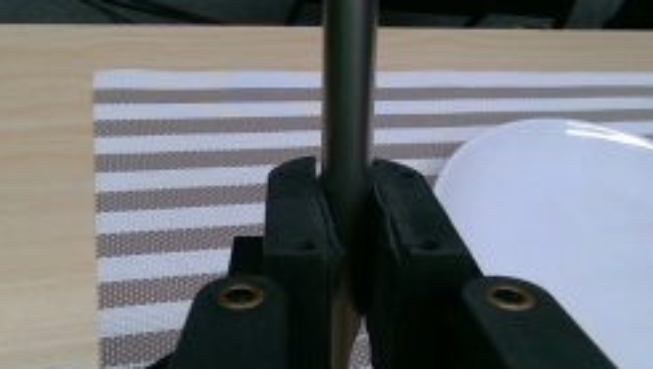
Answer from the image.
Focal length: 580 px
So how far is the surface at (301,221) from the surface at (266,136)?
20.2 centimetres.
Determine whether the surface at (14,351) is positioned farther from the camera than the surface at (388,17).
No.
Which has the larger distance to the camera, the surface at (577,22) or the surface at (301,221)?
The surface at (577,22).
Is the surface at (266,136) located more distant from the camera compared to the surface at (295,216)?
Yes.
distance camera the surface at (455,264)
7.9 centimetres.
